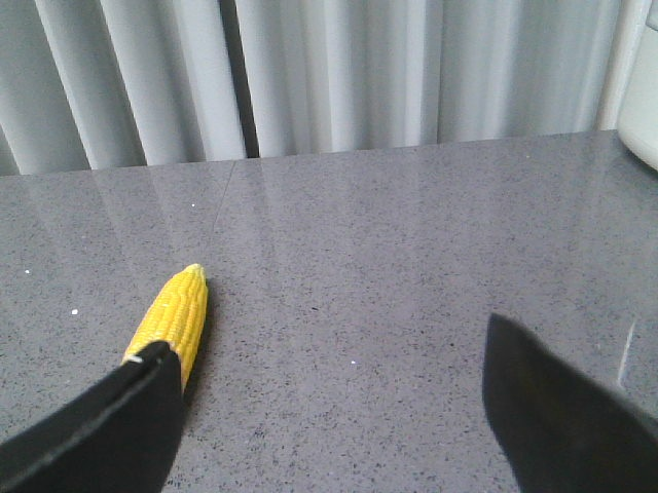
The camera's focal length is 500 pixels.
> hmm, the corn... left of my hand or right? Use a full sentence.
For alignment with the corn, the direction of travel is left.
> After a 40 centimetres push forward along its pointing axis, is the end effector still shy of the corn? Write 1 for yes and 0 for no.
0
